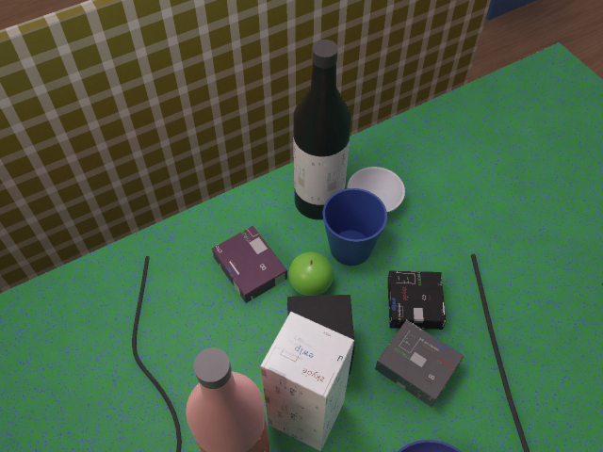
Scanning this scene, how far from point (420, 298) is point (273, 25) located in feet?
1.69

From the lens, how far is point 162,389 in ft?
2.75

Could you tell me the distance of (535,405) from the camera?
0.83 m

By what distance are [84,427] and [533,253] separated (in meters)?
0.66

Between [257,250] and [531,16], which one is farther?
[531,16]

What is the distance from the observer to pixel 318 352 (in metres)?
0.66

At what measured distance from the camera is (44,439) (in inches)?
31.85

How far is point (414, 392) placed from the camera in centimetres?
83.1

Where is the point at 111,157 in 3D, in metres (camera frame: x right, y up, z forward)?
(-0.324, 0.116, 1.115)

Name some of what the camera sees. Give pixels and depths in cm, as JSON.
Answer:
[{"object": "bowl", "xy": [380, 185], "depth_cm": 101.4}]

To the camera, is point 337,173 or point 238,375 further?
point 337,173

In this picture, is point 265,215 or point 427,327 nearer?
point 427,327

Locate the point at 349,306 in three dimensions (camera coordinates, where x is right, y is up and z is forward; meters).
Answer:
(0.059, -0.100, 0.809)

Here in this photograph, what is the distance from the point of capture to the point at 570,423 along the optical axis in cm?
82.1

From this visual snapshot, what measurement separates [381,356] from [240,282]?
0.21 metres

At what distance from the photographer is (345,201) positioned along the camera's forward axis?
927 mm

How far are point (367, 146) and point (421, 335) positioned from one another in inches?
13.84

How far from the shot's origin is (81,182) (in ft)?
3.68
